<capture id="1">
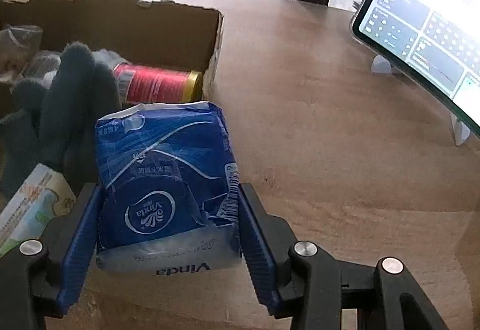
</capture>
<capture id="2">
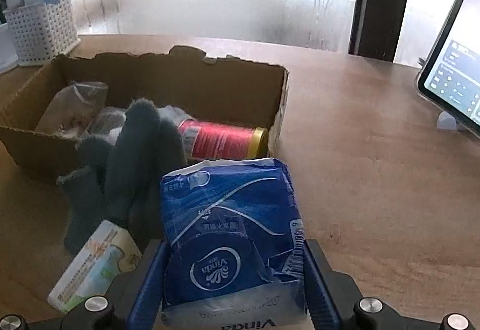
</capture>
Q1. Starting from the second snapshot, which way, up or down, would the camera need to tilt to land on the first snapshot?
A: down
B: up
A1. A: down

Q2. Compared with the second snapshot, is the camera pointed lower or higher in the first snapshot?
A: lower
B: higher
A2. A: lower

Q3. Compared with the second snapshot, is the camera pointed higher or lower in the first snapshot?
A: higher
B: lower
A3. B: lower

